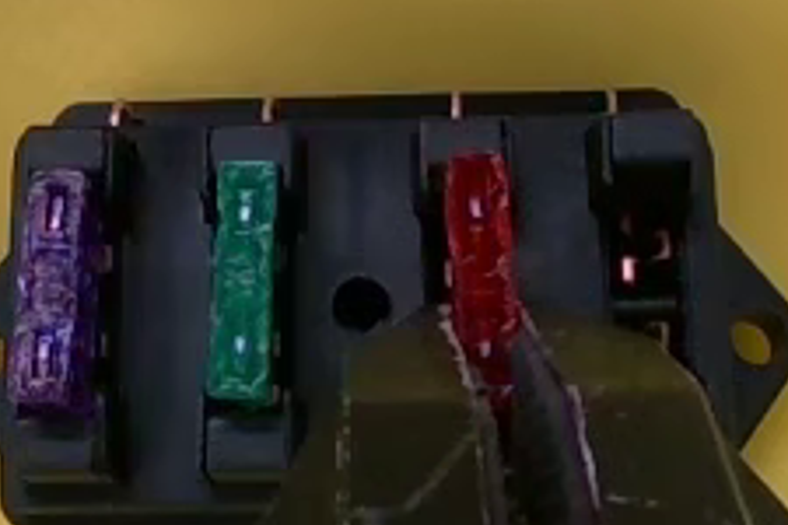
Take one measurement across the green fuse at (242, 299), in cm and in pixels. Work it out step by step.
Real span: about 2.2 cm
Opposite edges: (241, 404), (245, 162)
Span in the image = sqrt((245 - 241)^2 + (404 - 162)^2) = 242 px
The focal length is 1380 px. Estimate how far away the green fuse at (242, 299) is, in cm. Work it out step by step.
Depth = focal length * real span / span in the image = 1380 * 2.2 / 242 = 12.5 cm
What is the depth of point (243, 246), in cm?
12.2
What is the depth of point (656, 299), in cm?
12.7
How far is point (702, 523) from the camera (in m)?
0.069
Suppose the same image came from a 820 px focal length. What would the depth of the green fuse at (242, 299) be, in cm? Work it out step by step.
Depth = focal length * real span / span in the image = 820 * 2.2 / 242 = 7.5 cm
